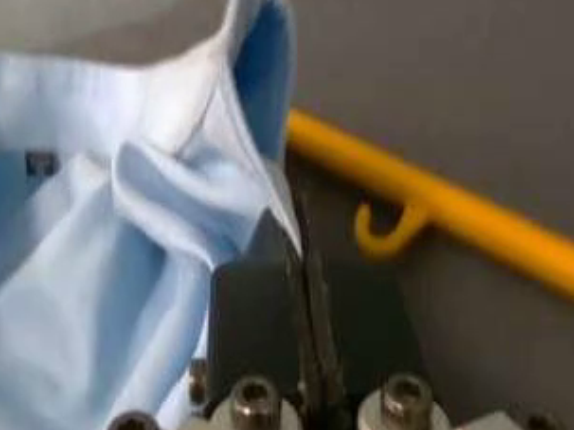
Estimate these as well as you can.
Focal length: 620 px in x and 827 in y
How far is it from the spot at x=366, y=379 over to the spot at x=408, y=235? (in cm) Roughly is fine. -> My estimate is 12 cm.
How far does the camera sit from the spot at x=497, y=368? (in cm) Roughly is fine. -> It's roughly 18 cm from the lens.
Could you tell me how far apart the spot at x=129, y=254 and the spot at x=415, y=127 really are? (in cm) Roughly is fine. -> Just about 12 cm.
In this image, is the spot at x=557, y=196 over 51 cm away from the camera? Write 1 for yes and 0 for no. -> 0
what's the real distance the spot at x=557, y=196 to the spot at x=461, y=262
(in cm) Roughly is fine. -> Around 4 cm, point to point.
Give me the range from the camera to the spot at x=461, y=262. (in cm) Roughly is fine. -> About 21 cm.
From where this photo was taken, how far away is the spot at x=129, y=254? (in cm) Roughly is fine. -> Estimated at 20 cm.
